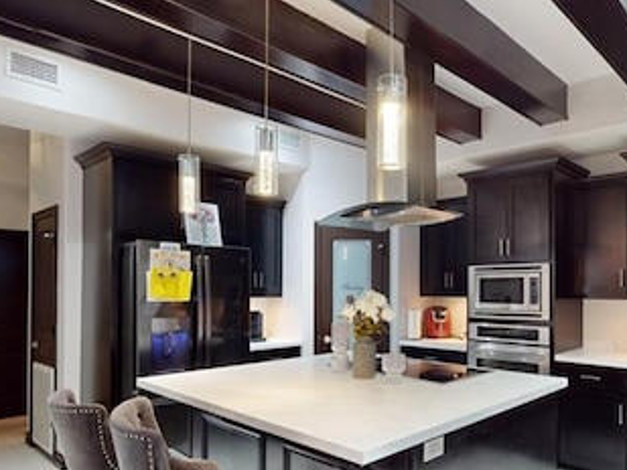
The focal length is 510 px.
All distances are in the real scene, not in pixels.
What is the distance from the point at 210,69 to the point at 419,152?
4.81 ft

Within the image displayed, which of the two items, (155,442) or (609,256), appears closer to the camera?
(155,442)

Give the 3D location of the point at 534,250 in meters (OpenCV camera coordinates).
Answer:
(1.82, 0.12, 3.90)

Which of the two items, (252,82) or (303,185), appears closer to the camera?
(252,82)

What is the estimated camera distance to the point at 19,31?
300cm

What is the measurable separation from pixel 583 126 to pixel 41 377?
4974mm

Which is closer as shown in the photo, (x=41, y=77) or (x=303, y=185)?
(x=41, y=77)

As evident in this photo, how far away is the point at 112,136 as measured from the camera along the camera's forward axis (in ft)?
14.4

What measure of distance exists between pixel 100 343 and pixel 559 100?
157 inches

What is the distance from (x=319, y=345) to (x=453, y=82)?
9.01 ft

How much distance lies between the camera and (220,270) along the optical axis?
4.52 meters

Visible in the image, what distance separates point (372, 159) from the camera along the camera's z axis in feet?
9.65

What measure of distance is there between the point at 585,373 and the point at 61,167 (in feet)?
14.7

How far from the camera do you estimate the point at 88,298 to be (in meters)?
4.45

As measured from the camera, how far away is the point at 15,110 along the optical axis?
12.5 feet

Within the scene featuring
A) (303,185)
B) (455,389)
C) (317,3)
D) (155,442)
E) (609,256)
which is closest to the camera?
(155,442)

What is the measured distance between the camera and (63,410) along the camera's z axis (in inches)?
80.8

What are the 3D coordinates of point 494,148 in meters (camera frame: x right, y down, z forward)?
(1.58, -0.74, 4.26)

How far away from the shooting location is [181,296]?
14.0ft

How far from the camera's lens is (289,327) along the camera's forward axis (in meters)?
5.30

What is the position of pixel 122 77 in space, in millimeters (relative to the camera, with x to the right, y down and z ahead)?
(-1303, -1106, 4164)

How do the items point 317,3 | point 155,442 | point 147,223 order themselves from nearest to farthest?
1. point 155,442
2. point 317,3
3. point 147,223

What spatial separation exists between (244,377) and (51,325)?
249cm
